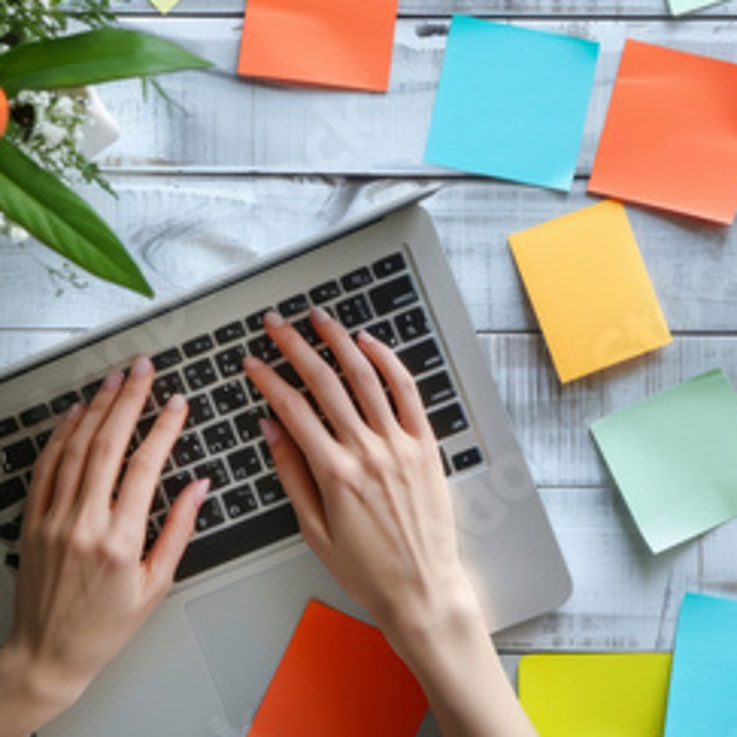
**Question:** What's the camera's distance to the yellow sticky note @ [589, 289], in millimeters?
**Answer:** 1031

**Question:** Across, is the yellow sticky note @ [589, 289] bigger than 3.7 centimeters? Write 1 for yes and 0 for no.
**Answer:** 1

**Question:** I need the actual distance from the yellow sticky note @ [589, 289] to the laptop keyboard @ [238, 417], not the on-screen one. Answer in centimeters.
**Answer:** 18.8

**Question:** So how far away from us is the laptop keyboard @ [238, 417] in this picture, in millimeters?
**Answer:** 990

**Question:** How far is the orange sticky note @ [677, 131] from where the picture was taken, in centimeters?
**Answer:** 103.3

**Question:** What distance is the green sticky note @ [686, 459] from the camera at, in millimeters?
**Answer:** 1033

